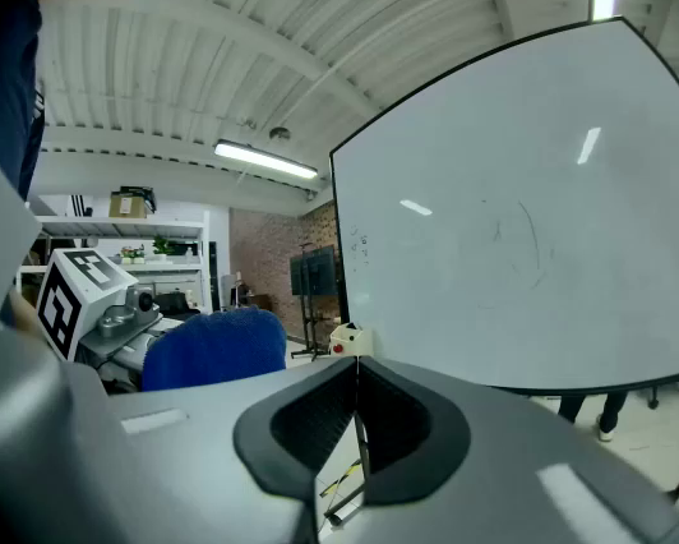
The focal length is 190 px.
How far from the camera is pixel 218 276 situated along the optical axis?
17.956 feet

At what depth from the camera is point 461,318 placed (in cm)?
40.3

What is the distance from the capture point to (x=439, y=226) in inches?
16.84

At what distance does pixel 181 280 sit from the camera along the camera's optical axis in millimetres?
1829

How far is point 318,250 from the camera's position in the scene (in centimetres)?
273.1

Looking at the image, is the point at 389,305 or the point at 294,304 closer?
the point at 389,305

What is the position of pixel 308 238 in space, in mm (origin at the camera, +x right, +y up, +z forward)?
(-528, 565, 3213)

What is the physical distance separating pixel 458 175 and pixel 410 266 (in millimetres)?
261

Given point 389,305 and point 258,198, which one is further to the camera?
point 258,198

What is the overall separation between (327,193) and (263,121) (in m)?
1.367

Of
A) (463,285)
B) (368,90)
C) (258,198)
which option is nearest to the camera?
(463,285)

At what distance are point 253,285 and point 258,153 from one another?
3920 millimetres

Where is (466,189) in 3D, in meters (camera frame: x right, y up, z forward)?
(0.288, 0.190, 0.367)

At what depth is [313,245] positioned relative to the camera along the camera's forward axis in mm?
3113

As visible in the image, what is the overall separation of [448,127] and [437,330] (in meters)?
0.522

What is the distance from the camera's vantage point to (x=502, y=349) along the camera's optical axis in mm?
330

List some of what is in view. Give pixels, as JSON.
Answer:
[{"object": "whiteboard", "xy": [541, 224]}]

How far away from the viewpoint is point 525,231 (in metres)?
0.285
